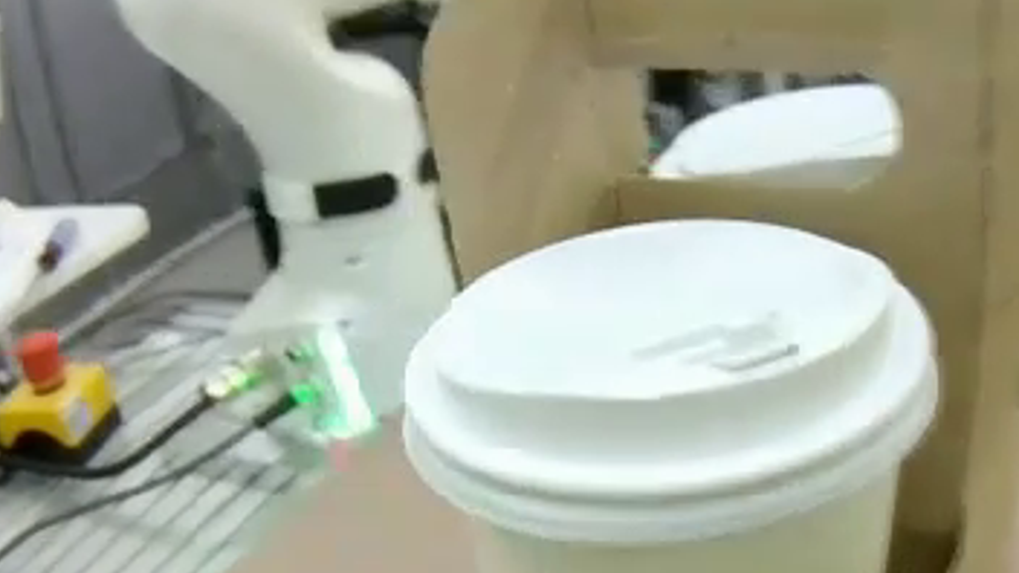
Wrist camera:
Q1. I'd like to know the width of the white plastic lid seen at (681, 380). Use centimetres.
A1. 8 centimetres

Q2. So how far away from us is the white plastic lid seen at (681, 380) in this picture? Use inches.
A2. 6 inches

